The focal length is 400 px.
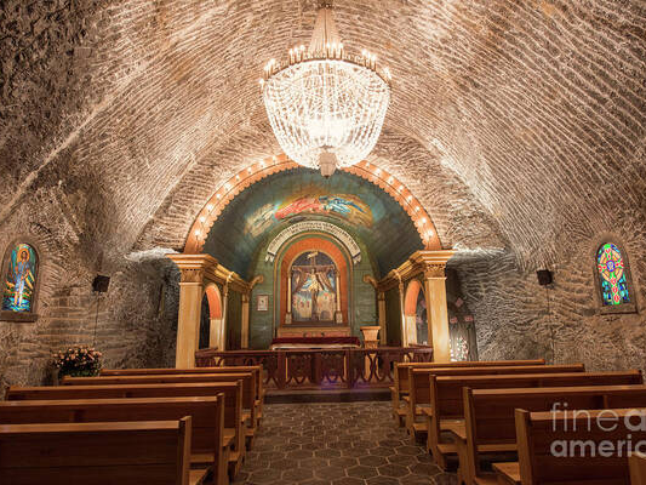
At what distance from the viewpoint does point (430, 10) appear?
6.26 meters

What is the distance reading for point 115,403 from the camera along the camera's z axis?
3032 mm

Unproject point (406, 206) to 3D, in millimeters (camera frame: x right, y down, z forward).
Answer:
(2123, -904, 10108)

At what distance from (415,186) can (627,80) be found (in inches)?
216

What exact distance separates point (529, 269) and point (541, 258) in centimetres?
62

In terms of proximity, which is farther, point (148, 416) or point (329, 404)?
point (329, 404)

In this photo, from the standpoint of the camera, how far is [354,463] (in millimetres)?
4429

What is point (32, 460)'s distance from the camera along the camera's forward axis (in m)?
2.15

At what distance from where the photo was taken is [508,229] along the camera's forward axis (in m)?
9.19

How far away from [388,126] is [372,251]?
262 inches

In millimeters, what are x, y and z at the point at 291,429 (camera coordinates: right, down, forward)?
(-458, 2759, 5948)

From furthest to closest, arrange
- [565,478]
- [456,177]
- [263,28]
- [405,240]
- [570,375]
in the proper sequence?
[405,240], [456,177], [263,28], [570,375], [565,478]

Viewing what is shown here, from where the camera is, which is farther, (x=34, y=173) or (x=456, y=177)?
(x=456, y=177)

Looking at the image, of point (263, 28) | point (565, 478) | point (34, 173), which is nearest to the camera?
point (565, 478)

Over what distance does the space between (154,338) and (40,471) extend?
9.57 m

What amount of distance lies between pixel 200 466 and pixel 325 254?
13.5m

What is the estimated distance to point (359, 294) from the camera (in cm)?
1609

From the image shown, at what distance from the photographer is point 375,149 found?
1019cm

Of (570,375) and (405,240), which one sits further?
(405,240)

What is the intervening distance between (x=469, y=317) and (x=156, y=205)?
9181 millimetres

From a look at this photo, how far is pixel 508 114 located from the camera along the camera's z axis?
6.98 metres

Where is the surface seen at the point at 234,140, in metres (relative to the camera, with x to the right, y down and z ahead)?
(-2.17, -2.53, 10.00)

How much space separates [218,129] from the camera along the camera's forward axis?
9.30 metres
